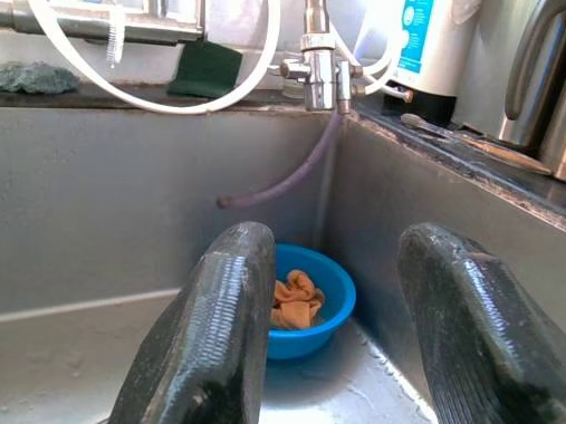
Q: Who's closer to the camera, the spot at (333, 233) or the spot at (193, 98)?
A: The spot at (193, 98)
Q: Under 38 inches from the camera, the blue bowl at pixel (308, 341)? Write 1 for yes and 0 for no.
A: 1
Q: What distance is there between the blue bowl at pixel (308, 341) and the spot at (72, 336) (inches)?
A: 9.3 inches
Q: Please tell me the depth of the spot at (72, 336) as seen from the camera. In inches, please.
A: 18.1 inches
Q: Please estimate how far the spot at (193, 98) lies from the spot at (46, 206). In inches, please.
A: 6.7 inches
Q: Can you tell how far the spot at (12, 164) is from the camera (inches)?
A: 15.9 inches
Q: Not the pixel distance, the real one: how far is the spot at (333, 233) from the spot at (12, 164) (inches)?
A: 13.1 inches
